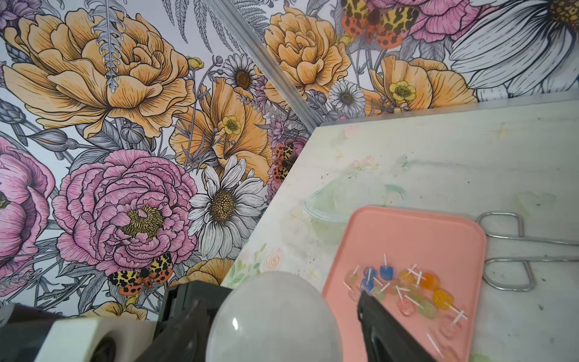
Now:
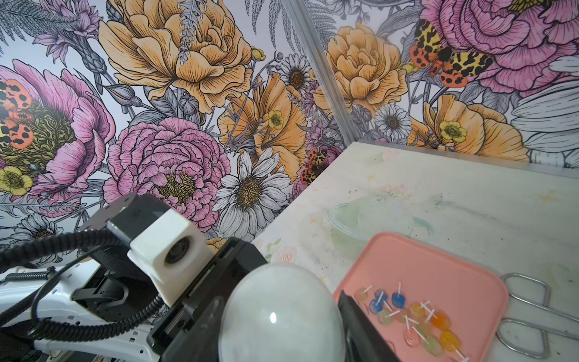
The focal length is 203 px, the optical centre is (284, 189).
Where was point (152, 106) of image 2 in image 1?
[91, 145]
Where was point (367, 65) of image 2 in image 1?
[307, 48]
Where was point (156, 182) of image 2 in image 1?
[117, 223]
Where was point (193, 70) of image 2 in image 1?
[127, 95]
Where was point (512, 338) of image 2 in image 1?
[499, 278]
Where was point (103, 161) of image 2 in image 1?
[49, 217]
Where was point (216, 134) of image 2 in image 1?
[171, 156]
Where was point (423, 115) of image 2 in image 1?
[372, 83]
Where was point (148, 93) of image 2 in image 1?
[83, 131]
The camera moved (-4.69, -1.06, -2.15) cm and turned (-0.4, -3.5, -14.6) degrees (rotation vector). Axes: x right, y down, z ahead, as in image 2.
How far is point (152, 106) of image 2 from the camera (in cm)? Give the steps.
Same point in image 1: (91, 145)
Lens distortion: small, but non-square pixels can throw off triangulation
Depth ≈ 53.6 cm
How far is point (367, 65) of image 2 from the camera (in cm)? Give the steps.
Same point in image 1: (307, 48)
Lens distortion: small, but non-square pixels can throw off triangulation
Depth ≈ 57.8 cm
